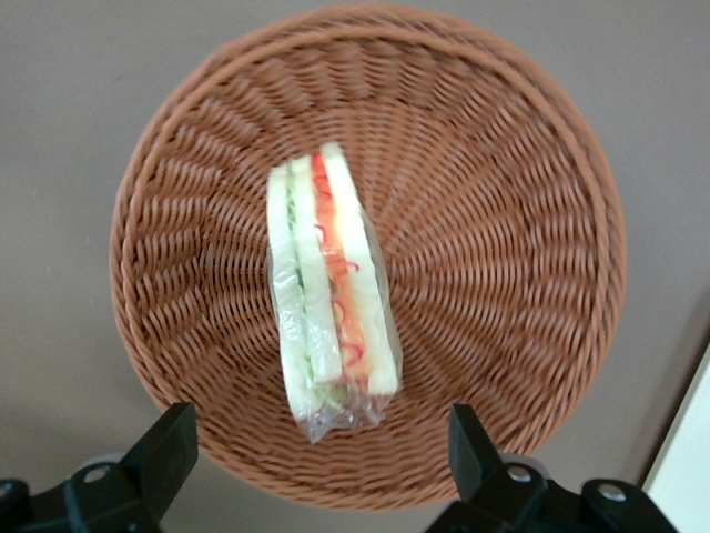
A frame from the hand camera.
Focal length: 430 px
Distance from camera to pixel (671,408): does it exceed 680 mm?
no
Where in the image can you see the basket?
(499,222)
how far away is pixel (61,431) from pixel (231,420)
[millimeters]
146 mm
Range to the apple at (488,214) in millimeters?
no apple in view
